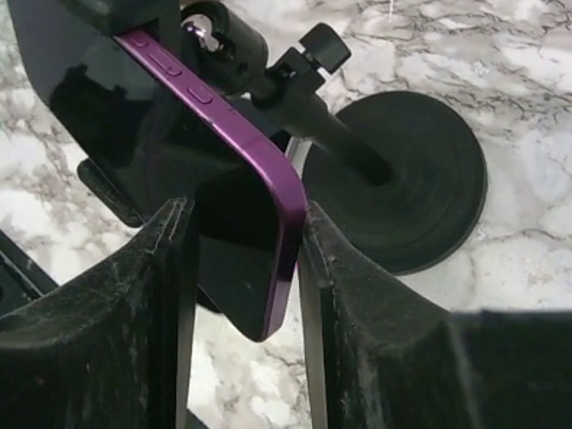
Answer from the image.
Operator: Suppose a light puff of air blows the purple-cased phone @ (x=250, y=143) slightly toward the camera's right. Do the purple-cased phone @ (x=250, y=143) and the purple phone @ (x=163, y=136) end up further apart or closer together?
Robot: further apart
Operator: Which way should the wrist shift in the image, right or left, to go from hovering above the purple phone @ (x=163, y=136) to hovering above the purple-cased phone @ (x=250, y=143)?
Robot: right
